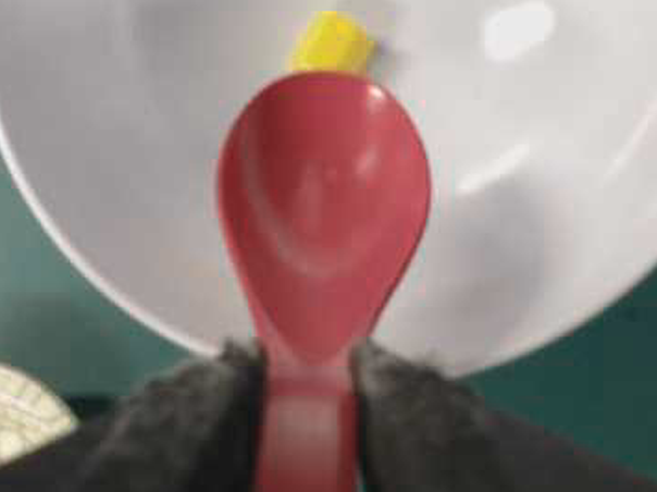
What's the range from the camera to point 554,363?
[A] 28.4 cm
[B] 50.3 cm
A

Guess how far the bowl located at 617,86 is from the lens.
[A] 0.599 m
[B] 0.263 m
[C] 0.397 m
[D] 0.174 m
B

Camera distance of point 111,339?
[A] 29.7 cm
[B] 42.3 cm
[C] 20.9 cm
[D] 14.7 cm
A

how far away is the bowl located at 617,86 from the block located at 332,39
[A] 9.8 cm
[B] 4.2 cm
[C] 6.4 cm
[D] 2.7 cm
C

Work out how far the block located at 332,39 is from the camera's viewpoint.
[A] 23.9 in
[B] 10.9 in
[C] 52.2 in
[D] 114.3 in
B

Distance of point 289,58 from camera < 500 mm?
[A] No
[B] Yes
B

